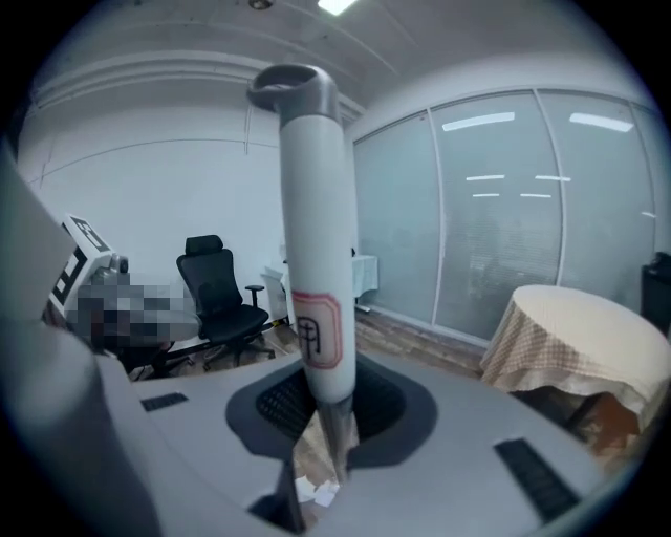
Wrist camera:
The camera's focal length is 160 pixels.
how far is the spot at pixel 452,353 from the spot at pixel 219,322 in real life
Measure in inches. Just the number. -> 80.2
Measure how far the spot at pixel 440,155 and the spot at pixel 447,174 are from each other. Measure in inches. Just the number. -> 8.1
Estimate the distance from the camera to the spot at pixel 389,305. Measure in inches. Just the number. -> 77.6
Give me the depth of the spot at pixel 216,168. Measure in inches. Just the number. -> 46.7
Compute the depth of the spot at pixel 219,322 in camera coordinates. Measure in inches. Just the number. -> 42.8
